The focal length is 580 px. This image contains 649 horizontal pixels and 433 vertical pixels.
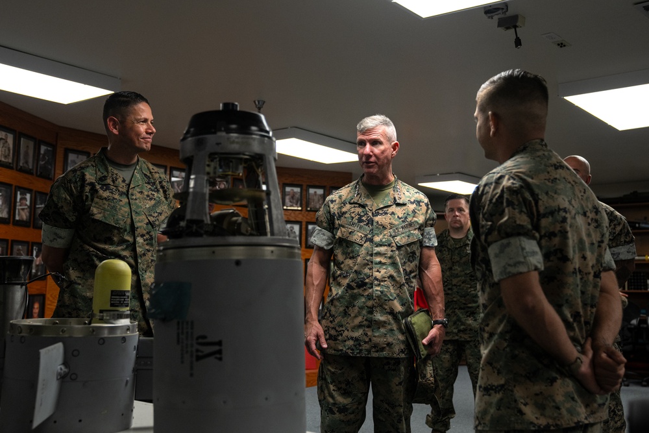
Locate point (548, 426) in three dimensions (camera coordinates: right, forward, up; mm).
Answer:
(523, 1357, -491)

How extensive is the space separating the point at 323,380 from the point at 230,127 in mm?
1932

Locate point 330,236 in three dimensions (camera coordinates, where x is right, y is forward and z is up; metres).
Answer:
(0.03, 2.87, -0.10)

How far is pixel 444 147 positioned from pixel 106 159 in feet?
19.4

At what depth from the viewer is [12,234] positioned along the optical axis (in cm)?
609

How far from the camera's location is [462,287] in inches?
196

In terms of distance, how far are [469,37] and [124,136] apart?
2822 millimetres

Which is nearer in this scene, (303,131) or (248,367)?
(248,367)

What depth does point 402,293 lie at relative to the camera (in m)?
2.71

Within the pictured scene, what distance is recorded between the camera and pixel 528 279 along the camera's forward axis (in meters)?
1.34

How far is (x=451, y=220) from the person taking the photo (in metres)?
5.38

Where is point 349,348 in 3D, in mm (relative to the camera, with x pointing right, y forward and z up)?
(113, 2641, -598)

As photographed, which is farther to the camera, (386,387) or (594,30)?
(594,30)

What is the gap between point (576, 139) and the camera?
23.3ft

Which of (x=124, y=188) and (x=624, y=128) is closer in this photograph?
(x=124, y=188)

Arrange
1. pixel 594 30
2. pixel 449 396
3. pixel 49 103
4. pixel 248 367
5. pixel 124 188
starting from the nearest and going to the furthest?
pixel 248 367 < pixel 124 188 < pixel 594 30 < pixel 449 396 < pixel 49 103

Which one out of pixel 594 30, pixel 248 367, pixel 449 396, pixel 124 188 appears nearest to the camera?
pixel 248 367

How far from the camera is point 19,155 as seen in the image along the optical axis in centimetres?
610

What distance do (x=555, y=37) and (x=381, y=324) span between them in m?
2.72

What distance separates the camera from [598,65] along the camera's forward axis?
4695mm

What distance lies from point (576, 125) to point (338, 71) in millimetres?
3112

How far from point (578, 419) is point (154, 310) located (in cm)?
102

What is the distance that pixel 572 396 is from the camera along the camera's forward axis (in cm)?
138
